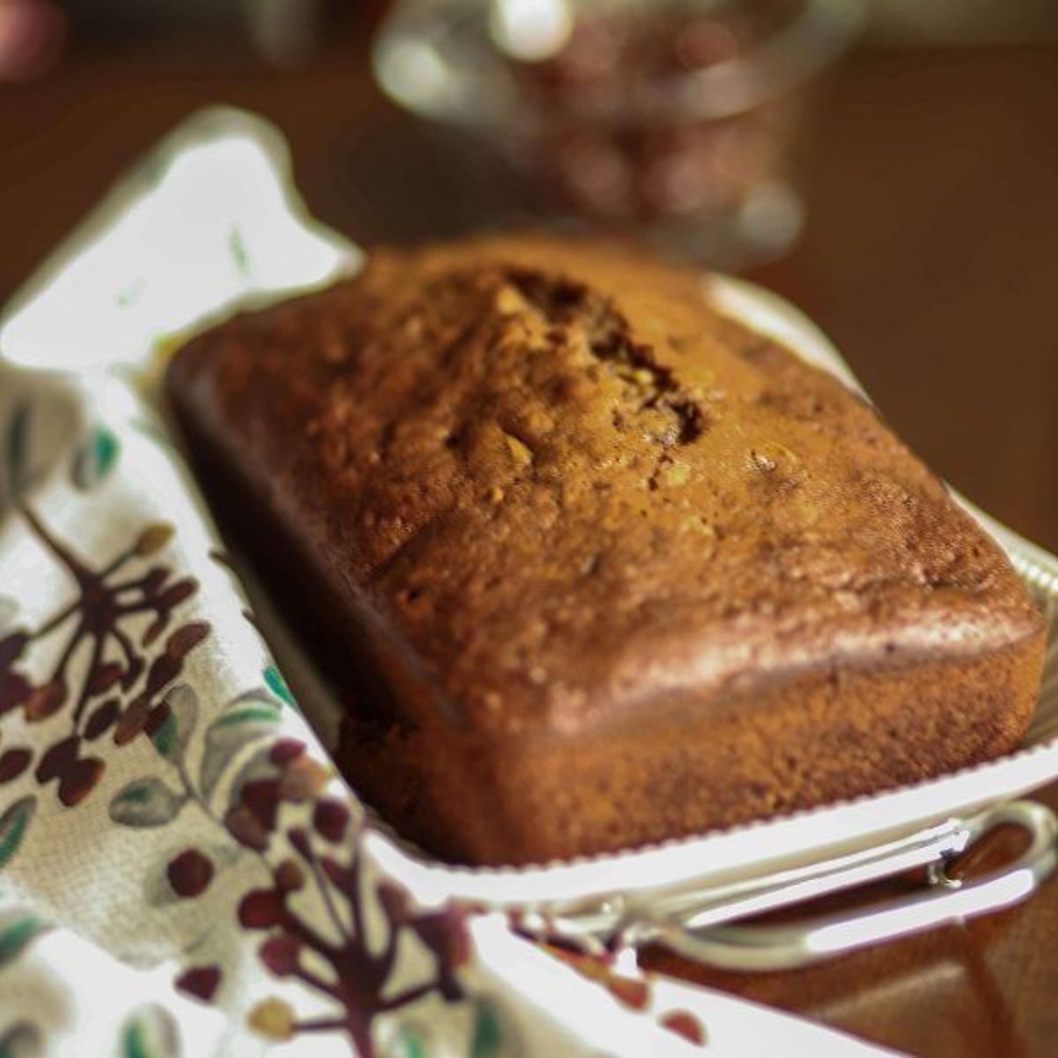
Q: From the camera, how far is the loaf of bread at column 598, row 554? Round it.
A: approx. 0.35 m
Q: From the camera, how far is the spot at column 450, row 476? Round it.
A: approx. 0.37 m
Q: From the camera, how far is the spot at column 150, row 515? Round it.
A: approx. 0.41 m
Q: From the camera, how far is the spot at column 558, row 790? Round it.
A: approx. 0.33 m
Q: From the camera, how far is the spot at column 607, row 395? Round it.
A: approx. 0.38 m
